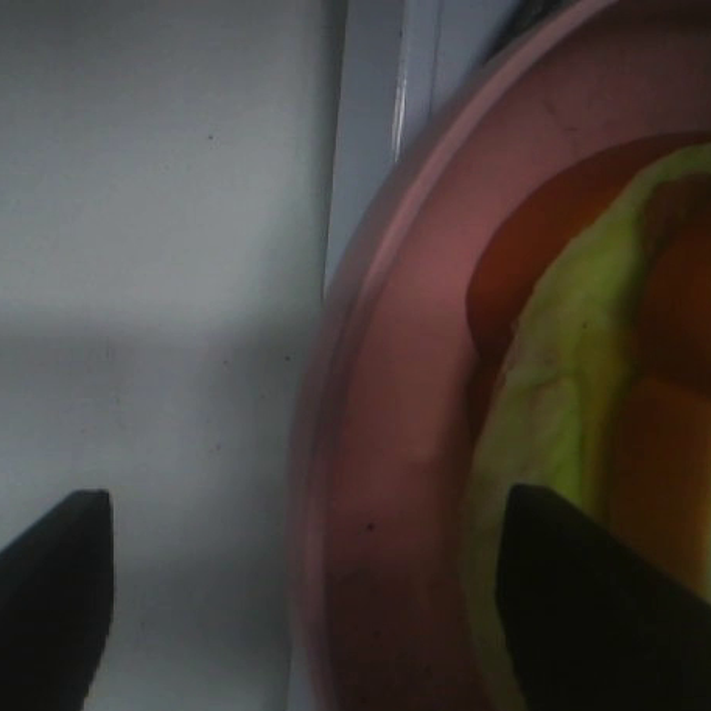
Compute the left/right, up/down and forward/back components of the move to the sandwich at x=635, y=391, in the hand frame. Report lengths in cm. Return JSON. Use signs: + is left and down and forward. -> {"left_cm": -6.9, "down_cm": -0.5, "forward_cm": 4.6}
